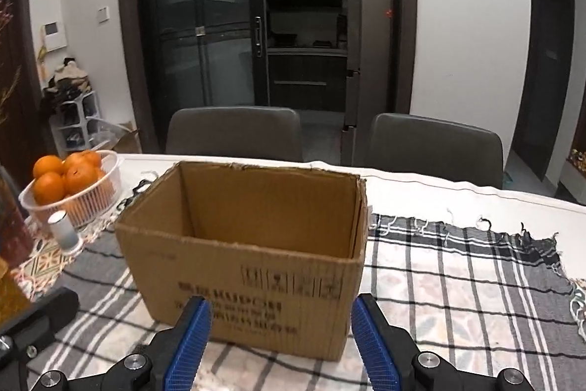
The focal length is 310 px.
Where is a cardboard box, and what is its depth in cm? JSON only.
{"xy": [205, 222], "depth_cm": 41.5}
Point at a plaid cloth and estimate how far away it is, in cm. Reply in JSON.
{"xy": [486, 301], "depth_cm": 34.4}
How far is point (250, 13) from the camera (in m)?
1.26
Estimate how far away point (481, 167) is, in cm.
63.1
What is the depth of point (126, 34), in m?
1.35
